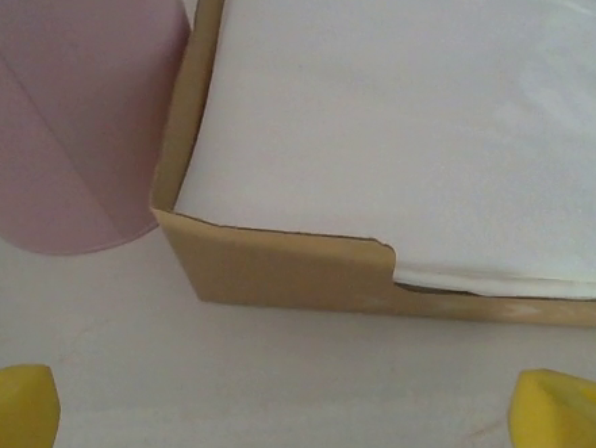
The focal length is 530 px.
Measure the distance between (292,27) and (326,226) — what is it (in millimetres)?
77

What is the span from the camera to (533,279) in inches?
5.59

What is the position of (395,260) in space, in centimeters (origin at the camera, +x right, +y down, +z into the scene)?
(2.4, 0.9, 13.2)

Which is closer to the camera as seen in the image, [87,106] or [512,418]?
[512,418]

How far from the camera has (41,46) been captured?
123 mm

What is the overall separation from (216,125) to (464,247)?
7.5cm

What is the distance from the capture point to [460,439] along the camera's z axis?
152 mm

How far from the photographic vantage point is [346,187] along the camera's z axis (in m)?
0.146

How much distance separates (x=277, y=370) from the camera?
6.53 inches

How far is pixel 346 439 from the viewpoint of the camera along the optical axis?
0.154 metres

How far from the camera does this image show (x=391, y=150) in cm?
15.3

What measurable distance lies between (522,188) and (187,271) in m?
0.098

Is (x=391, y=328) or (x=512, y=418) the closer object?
(x=512, y=418)

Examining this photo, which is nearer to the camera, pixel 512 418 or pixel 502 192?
pixel 512 418

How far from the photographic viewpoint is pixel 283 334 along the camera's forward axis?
0.563 feet

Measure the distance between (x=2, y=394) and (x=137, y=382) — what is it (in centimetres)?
9.2

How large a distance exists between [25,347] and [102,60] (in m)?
0.101

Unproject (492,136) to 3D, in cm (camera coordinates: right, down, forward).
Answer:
(5.6, -2.5, 15.4)

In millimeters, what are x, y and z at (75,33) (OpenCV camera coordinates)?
(-55, -47, 126)

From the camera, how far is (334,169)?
14.8cm

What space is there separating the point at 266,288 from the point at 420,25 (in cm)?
10.2
